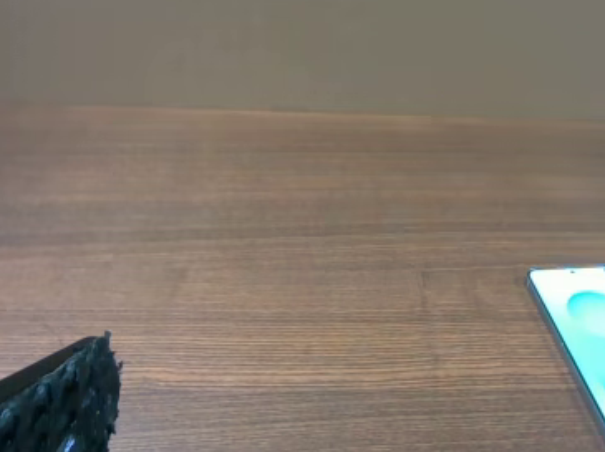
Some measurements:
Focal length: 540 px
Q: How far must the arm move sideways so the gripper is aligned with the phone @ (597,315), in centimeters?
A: I'd say 14.3 cm right.
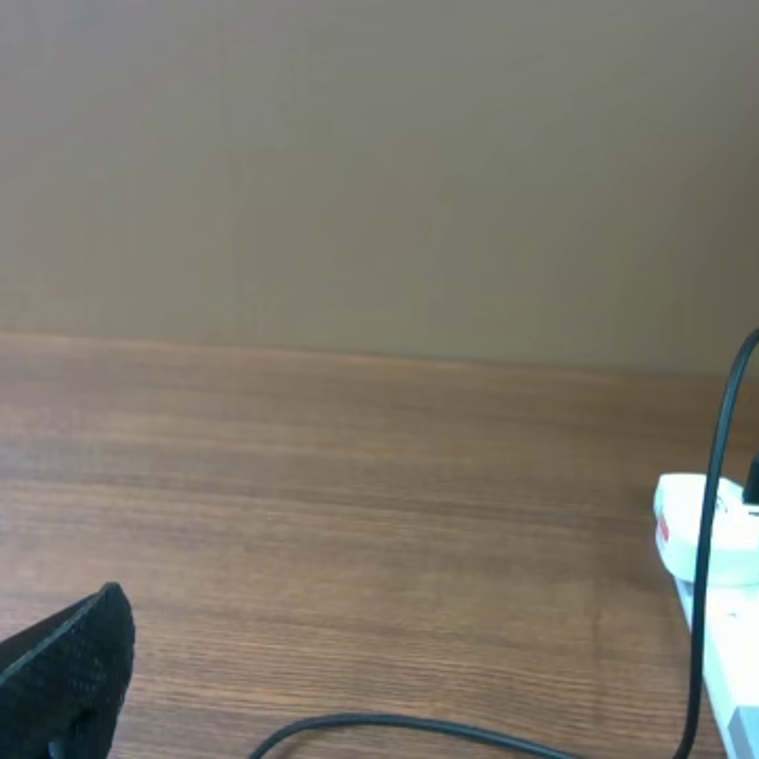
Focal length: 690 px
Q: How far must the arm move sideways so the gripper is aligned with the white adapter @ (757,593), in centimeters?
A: I'd say 14.3 cm right.
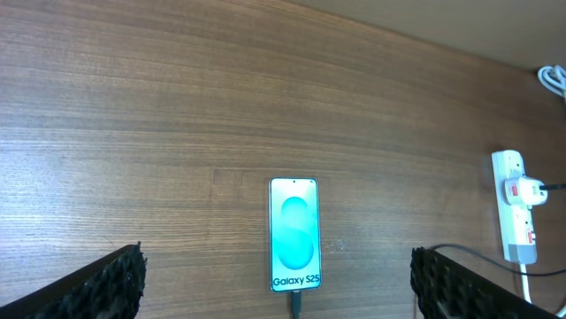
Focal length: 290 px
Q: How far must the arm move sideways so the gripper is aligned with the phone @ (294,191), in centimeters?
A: I'd say 1.5 cm right.
